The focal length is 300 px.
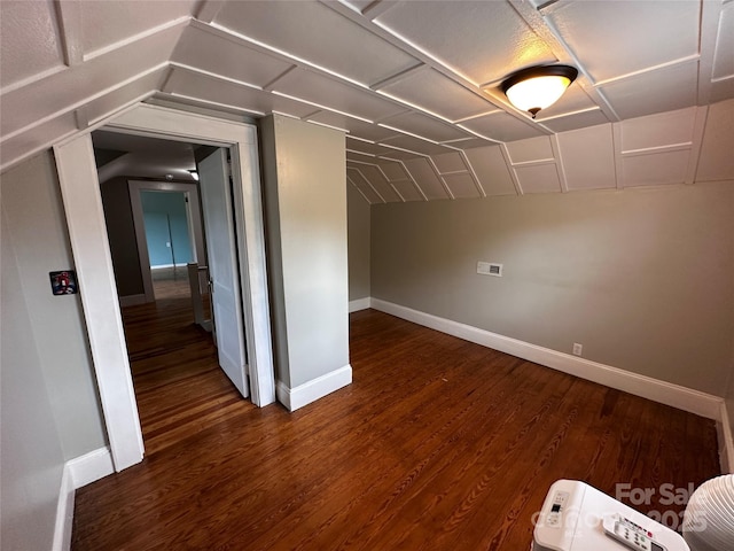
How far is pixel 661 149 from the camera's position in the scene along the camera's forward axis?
2.09m

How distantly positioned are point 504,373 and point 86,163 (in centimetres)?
354

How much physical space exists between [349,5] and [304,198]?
4.48ft

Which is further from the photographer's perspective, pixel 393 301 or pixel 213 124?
pixel 393 301

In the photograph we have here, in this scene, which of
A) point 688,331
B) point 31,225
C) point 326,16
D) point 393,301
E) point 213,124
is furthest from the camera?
point 393,301

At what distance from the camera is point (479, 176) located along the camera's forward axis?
310cm

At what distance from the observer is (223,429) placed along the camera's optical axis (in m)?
2.20

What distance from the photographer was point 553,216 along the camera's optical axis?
2916 millimetres

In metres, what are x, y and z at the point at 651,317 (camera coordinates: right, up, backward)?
(2.38, -0.35, -2.49)

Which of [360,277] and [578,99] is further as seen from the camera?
[360,277]

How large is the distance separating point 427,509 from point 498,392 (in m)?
1.38

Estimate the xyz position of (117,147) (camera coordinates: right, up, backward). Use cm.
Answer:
(-269, 138, -321)

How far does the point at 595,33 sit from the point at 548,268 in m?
2.30

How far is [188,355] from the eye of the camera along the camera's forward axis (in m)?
3.38

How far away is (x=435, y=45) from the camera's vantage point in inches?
45.1

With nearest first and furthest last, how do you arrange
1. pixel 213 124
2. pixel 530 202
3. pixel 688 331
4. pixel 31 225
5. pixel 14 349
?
pixel 14 349, pixel 31 225, pixel 213 124, pixel 688 331, pixel 530 202

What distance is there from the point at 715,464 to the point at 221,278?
145 inches

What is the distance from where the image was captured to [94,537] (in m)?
1.46

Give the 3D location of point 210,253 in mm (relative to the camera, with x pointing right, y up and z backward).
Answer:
(-1451, 207, -2760)

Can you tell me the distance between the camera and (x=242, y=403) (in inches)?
98.8

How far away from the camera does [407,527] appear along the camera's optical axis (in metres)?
1.51

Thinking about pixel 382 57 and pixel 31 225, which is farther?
pixel 31 225

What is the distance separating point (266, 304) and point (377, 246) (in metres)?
2.71
